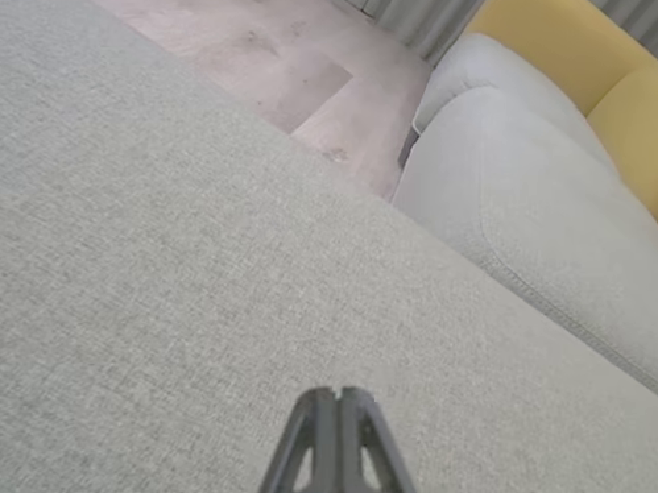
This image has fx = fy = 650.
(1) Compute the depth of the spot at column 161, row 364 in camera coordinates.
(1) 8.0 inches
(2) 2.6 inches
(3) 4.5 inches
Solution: 1
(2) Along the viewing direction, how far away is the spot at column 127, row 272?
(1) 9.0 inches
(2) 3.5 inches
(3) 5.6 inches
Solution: 1
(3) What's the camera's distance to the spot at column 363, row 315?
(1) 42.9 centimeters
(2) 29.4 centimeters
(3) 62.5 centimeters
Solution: 2
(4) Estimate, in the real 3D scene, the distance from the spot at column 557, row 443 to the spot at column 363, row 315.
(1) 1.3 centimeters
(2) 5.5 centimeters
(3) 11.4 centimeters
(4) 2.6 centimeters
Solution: 3
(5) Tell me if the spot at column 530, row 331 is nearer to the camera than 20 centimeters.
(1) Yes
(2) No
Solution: 2
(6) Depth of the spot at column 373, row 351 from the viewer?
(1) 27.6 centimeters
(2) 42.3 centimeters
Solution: 1
